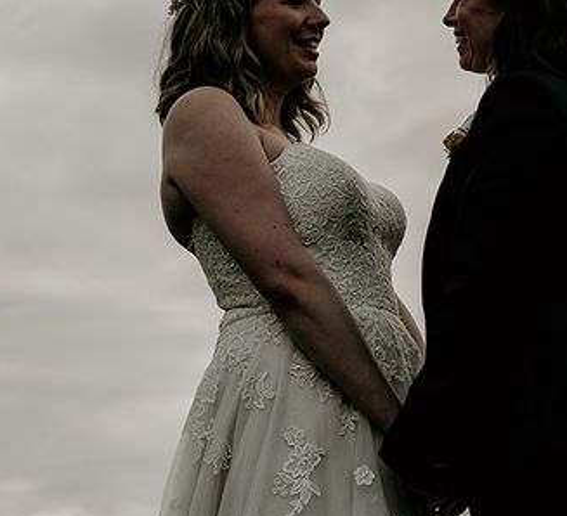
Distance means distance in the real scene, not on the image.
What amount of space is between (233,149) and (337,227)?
45 cm

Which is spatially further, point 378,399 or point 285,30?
point 285,30

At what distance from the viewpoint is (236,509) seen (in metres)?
4.82

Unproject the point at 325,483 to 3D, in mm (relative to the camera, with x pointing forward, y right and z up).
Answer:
(4748, 133, -723)

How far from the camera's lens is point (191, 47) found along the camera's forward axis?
5612mm

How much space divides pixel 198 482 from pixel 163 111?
1.40 m

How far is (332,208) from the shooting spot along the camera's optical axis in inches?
201

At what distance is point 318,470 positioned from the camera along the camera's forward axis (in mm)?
4758

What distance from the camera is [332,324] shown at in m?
4.87

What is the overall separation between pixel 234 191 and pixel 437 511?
1260mm

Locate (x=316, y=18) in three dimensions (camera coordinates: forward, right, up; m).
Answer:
(5.78, 0.13, 0.93)

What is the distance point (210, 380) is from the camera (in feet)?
16.9

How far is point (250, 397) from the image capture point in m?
4.96

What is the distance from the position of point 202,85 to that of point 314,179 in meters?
0.65

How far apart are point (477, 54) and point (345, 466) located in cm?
139

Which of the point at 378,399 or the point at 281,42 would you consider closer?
the point at 378,399

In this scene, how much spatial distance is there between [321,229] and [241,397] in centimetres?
63

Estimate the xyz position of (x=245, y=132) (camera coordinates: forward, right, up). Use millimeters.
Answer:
(5085, -128, 426)

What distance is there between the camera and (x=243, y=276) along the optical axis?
203 inches

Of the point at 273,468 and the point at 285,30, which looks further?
the point at 285,30

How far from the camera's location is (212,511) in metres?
4.99
